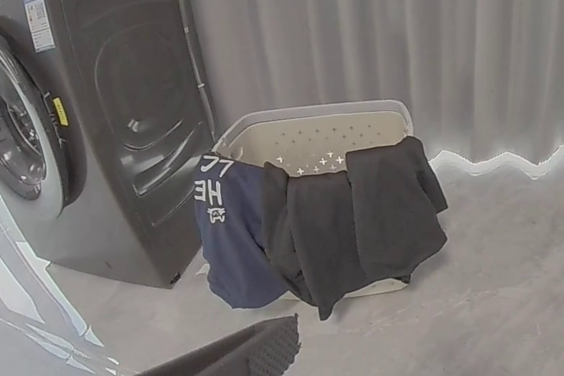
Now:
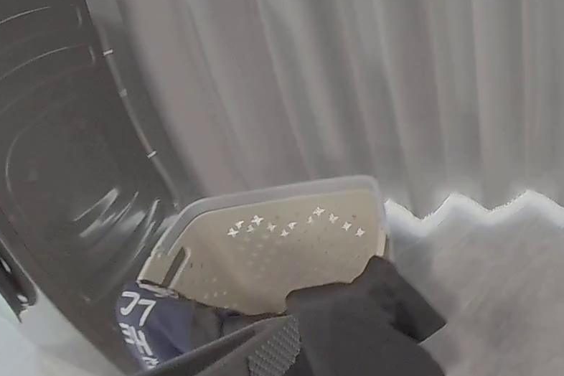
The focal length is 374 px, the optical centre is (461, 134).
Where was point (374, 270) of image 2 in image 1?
[409, 143]
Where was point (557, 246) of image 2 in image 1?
[529, 190]
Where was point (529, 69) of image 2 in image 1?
[515, 46]
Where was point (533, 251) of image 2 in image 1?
[510, 193]
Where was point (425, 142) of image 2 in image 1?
[429, 98]
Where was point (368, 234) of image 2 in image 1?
hidden
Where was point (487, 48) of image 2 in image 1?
[485, 26]
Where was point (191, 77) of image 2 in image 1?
[237, 30]
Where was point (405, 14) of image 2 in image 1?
out of view
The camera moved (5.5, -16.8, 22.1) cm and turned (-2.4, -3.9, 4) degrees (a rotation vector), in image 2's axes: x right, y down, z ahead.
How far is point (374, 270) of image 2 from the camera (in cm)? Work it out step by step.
Match in image 1: (409, 143)
Lens distortion: too large to triangulate
Estimated depth ~ 41.8 cm
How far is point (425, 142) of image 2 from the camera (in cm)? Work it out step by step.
Match in image 1: (429, 98)
Lens distortion: small
Corrected for the turn = (429, 98) rotated by (2.4, 3.9, -4) degrees = (451, 84)
Parallax in y = 84 - 142 = -58 px
Pixels from centre = 84 - 134 = -50 px
Depth = (focal length * move down - pixels from centre * move ahead) / parallax = (374 * (-16.8) - (-50) * 22.1) / (-58) = (-6283.2 - (-1105)) / (-58) = -5178.2 / (-58) = 89.3 cm
